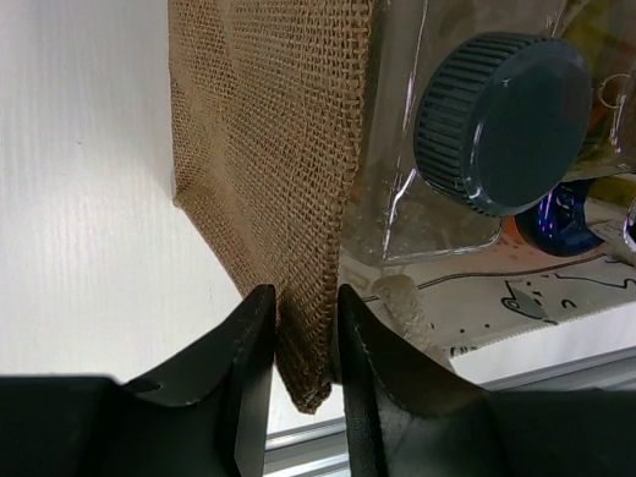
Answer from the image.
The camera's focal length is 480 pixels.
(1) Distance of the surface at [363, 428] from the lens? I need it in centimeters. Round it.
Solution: 8 cm
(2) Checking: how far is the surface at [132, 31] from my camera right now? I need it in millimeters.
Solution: 211 mm
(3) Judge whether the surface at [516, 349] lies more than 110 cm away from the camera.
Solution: no
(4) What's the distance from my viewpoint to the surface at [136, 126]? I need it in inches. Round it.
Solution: 9 in
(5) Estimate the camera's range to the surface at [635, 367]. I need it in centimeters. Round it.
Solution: 57 cm
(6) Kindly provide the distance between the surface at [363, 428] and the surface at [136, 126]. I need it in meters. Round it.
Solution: 0.20 m
